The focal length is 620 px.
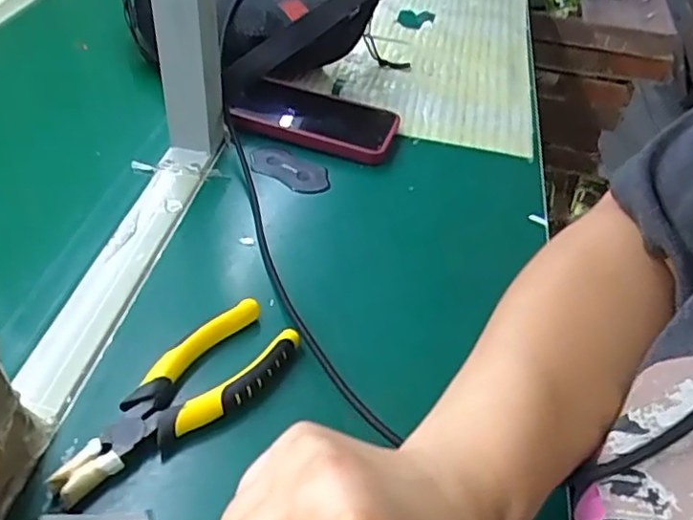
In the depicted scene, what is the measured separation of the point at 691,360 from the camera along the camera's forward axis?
249 millimetres

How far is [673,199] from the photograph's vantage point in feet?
1.01

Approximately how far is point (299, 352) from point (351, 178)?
0.667ft

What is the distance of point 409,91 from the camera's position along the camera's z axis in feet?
2.22

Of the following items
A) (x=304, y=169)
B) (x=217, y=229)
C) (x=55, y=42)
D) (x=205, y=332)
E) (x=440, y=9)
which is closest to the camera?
(x=205, y=332)

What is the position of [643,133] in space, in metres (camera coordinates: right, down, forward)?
(1.011, -0.434, 2.189)

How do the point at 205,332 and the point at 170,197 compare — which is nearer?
the point at 205,332

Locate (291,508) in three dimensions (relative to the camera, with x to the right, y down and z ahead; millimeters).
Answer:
(-18, 77, 196)

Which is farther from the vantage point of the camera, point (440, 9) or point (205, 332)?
point (440, 9)

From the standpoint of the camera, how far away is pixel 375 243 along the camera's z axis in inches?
20.44

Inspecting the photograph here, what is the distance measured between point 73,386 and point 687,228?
0.35 m

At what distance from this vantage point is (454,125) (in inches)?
25.15

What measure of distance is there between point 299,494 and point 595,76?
3.786ft

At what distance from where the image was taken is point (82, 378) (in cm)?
38.8

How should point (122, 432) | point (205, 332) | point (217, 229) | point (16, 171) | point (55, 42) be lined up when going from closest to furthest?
point (122, 432)
point (205, 332)
point (217, 229)
point (55, 42)
point (16, 171)

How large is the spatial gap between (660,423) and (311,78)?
529mm

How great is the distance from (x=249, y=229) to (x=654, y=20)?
0.94 metres

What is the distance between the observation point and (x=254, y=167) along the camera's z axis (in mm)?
561

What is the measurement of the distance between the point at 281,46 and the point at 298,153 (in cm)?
10.2

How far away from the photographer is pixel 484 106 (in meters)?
0.67

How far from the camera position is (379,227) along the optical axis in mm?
527

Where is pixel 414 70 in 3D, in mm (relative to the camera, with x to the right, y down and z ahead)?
(77, -218, 719)

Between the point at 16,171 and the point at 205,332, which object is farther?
the point at 16,171
